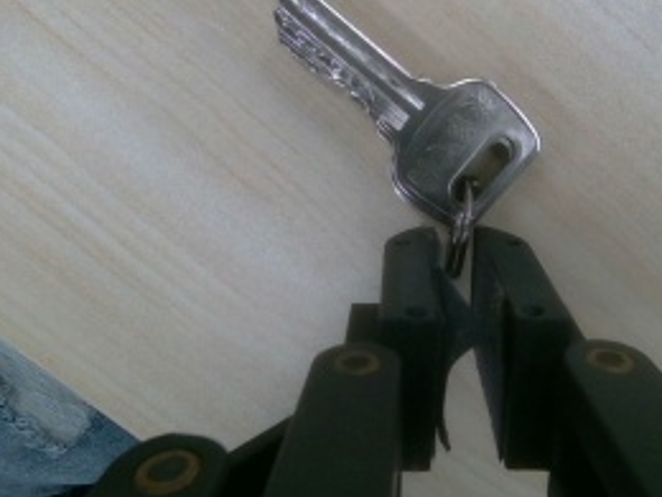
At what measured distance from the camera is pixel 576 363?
0.07 meters

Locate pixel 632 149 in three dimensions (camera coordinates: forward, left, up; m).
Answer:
(0.102, -0.059, 0.020)

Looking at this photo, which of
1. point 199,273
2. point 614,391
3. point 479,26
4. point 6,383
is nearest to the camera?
point 614,391

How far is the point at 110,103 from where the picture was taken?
0.12 meters

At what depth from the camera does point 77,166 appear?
0.409 ft

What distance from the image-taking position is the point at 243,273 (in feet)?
0.42

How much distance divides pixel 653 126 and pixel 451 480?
99mm

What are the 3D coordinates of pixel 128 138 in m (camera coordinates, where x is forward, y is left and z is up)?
(0.120, 0.042, 0.023)

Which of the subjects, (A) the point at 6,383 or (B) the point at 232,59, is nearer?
(B) the point at 232,59

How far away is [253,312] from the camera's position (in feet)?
0.43

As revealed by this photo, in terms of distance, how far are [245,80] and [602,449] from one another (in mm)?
90

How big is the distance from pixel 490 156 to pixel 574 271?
33 millimetres

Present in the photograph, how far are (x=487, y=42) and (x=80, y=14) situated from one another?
3.10 inches

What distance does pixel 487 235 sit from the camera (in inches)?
3.81

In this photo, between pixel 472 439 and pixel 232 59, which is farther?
pixel 472 439

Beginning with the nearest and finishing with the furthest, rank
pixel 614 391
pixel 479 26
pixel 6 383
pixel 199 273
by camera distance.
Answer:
pixel 614 391 → pixel 479 26 → pixel 199 273 → pixel 6 383

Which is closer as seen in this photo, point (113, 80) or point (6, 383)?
point (113, 80)

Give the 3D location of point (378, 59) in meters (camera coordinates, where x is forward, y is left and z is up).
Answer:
(0.100, -0.009, 0.035)

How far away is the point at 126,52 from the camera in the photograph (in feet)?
0.37

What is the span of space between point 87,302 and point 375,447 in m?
0.10

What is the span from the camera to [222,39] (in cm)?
10.9

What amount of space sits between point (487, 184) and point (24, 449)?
0.632 ft

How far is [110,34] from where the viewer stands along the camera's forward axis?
0.11 m
